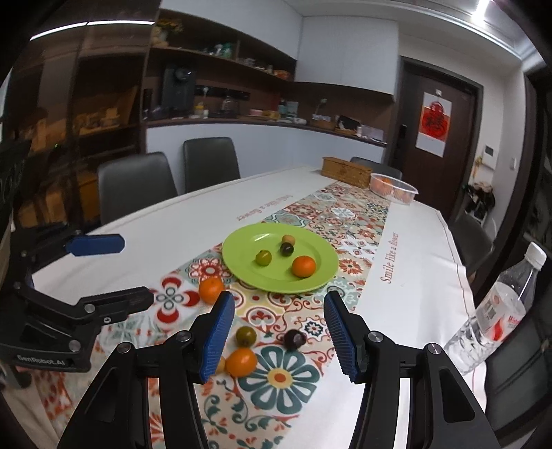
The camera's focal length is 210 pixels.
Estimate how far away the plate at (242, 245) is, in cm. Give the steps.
Real size ≈ 21.3 cm
Edges: (222, 248), (337, 268)
Size in pixels = √((337 − 222)² + (268 − 248)²) = 117 px
Distance from the camera = focal length × real size / size in pixels = 210 × 21.3 / 117 = 38.2 cm
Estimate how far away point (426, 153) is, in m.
1.76
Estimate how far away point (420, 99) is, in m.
1.54
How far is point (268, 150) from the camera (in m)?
1.71
